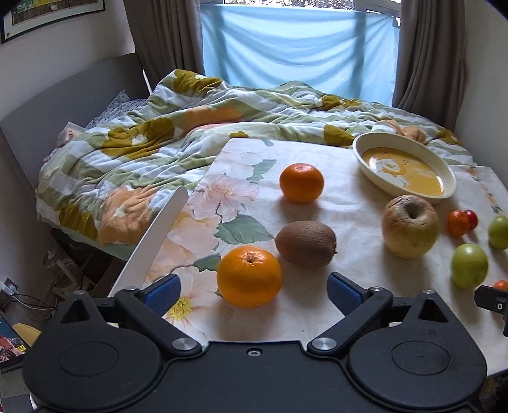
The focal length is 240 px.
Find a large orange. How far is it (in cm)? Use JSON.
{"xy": [249, 274], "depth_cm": 18.4}
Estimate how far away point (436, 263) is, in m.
0.218
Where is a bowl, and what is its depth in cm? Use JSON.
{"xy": [373, 139], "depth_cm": 37.9}
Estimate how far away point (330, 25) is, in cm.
102.7
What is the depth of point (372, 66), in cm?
114.9
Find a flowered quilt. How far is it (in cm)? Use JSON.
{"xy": [106, 184], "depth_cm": 68.7}
